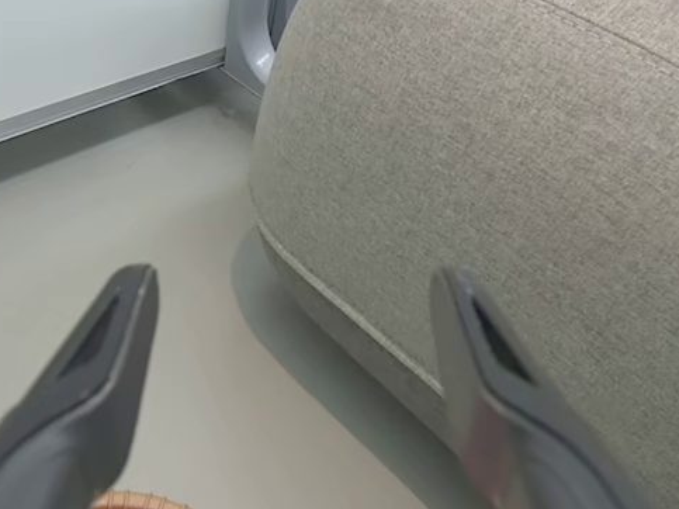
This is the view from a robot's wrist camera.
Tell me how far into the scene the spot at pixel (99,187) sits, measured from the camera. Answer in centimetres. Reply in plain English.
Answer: It's roughly 61.7 centimetres from the lens.
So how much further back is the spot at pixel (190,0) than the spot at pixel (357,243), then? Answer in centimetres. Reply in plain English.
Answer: It's 22.7 centimetres deeper.
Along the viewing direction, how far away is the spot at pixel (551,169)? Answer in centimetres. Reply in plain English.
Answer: It's roughly 31.0 centimetres from the lens.
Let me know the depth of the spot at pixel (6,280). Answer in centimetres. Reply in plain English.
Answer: 52.1 centimetres from the camera.
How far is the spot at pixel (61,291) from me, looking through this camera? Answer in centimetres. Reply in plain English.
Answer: The camera is 52.6 centimetres from the spot at pixel (61,291).
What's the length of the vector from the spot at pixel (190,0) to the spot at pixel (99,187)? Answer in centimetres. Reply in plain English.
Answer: Around 19.4 centimetres.
